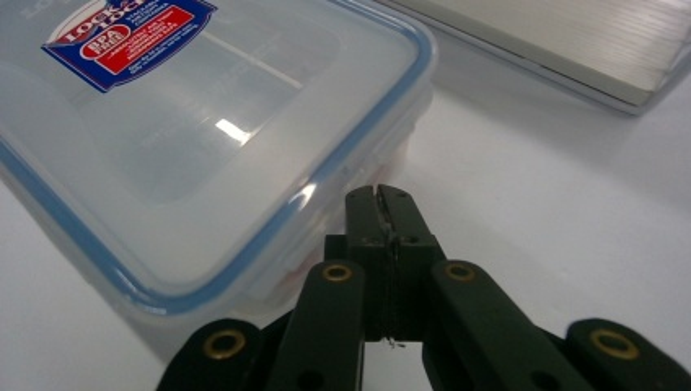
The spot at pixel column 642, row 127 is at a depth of 17.6 cm.
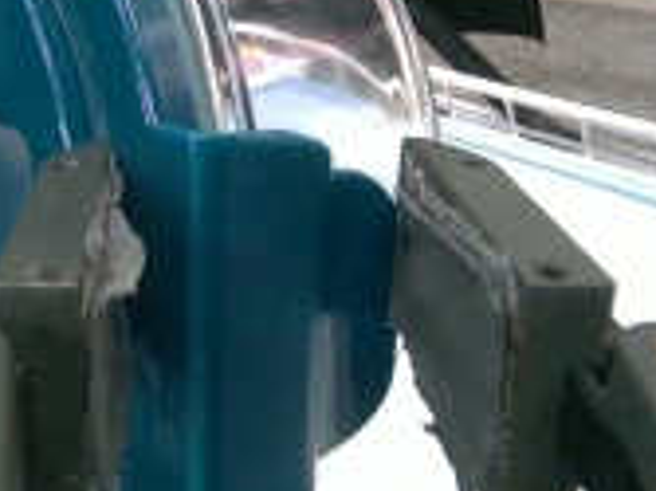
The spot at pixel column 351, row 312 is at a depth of 10.6 cm.
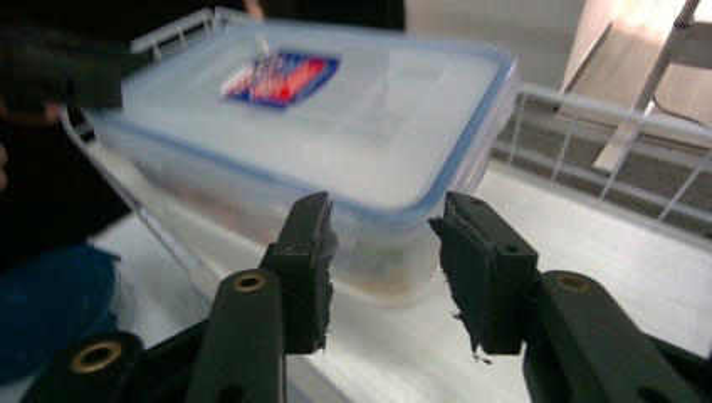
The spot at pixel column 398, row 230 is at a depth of 12.4 cm.
